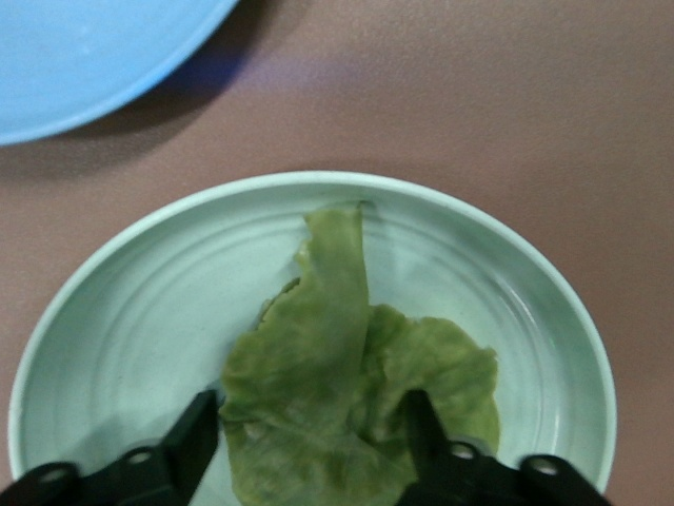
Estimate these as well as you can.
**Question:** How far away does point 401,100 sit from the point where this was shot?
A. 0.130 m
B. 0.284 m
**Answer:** A.

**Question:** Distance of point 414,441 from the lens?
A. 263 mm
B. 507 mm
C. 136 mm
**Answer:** C.

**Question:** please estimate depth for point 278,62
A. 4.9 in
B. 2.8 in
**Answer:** A.

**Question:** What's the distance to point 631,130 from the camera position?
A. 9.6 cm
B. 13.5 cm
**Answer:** B.

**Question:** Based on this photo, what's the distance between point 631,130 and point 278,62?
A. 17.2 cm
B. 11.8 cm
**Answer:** B.

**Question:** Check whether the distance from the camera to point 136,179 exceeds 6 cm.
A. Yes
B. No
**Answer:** A.

